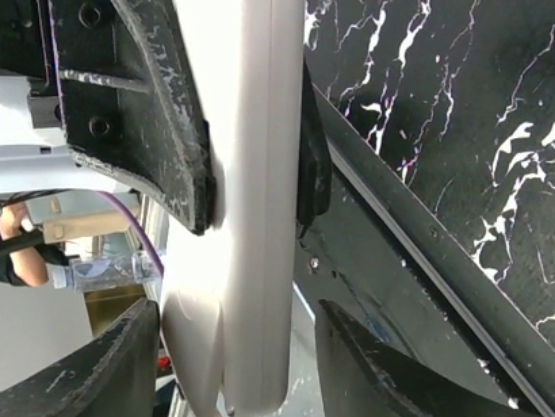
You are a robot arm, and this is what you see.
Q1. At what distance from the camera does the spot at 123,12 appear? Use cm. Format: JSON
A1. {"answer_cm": 11.1}

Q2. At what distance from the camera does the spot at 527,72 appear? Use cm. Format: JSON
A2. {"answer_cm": 28.8}

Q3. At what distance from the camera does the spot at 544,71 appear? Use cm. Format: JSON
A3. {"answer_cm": 27.9}

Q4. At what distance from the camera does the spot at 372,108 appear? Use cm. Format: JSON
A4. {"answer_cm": 39.8}

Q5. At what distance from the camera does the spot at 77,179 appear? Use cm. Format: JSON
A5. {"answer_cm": 41.9}

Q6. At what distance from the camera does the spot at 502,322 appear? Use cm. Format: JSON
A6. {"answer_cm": 31.2}

